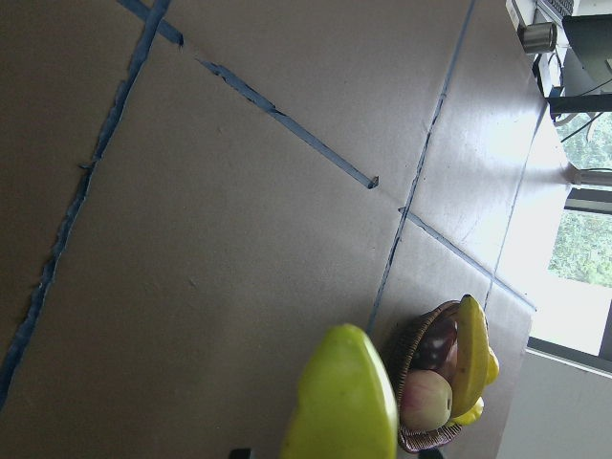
How wide should I open the fingers to get around the banana at (469, 382)?
Answer: About 44 mm.
I'd like the real length of the banana at (469, 382), please.
Answer: It's 156 mm long.
